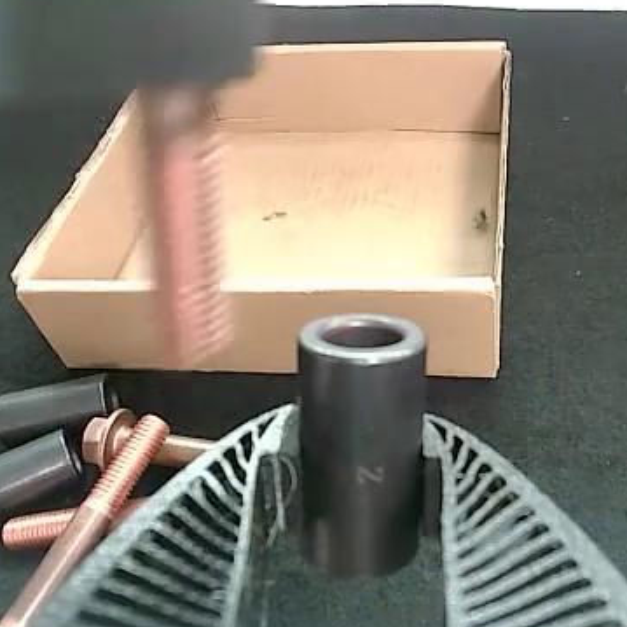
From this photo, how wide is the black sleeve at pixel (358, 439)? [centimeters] Approximately 1.8 cm.
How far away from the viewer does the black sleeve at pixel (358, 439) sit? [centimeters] Approximately 11.4 cm.
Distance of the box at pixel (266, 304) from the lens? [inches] Approximately 10.0 in.
